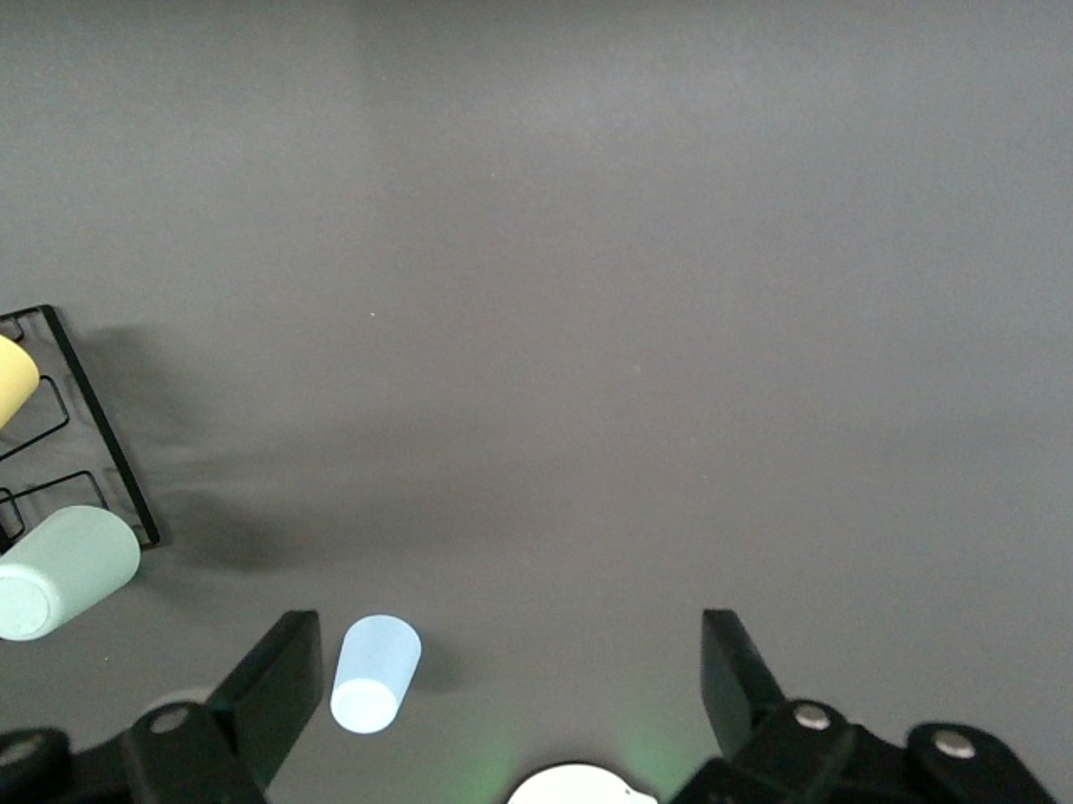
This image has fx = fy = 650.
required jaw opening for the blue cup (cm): 6.8
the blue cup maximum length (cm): 10.8
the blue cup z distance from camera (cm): 55.7
